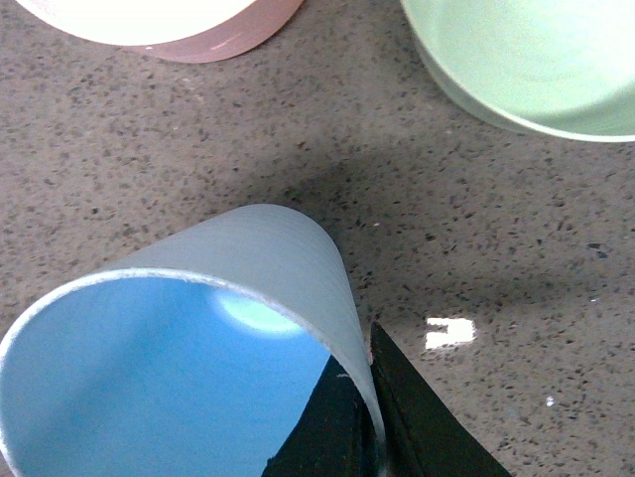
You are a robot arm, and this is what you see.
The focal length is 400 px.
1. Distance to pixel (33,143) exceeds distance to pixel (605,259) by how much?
0.023 metres
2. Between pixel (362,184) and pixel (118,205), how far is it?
0.099 metres
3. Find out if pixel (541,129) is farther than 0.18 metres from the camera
no
